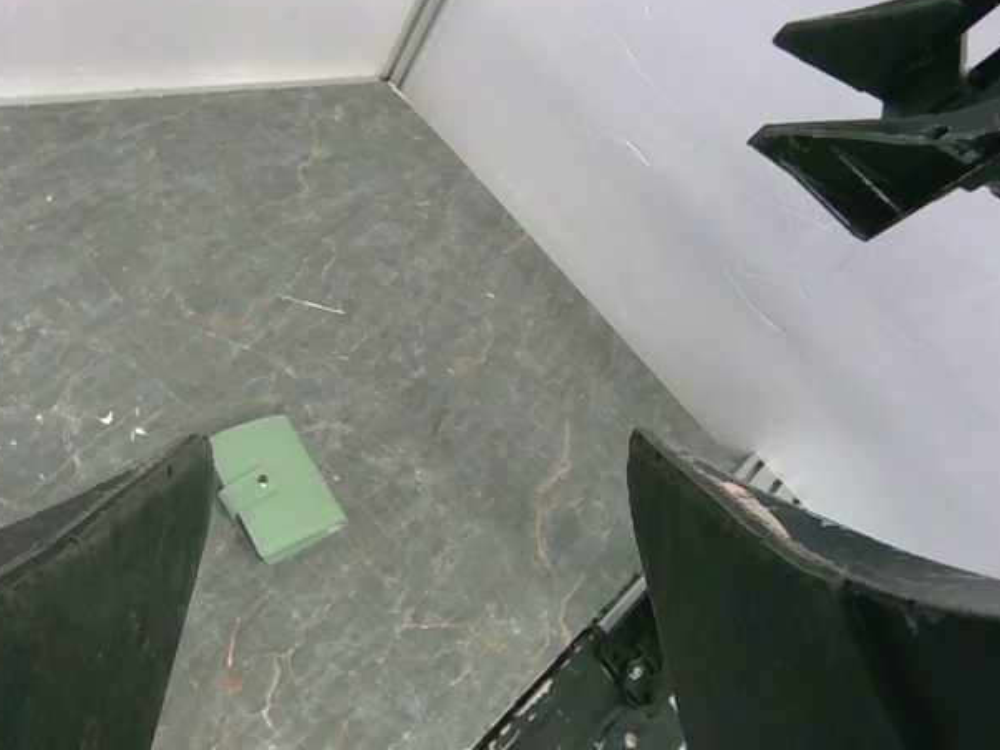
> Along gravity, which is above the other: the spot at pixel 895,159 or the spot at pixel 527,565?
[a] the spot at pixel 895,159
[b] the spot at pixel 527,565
[a]
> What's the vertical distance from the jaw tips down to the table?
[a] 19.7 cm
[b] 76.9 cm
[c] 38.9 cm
[c]
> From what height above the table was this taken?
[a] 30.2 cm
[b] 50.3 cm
[b]
